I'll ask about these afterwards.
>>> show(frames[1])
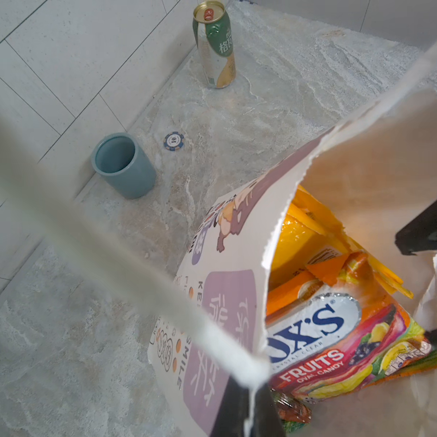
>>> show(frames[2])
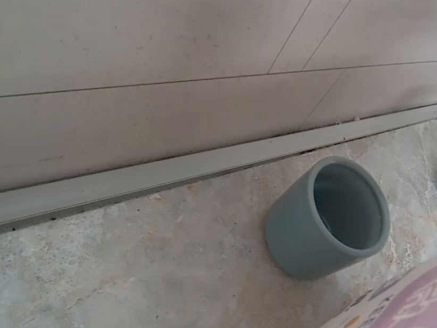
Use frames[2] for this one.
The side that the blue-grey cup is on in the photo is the right.
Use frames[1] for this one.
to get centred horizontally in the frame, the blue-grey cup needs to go right.
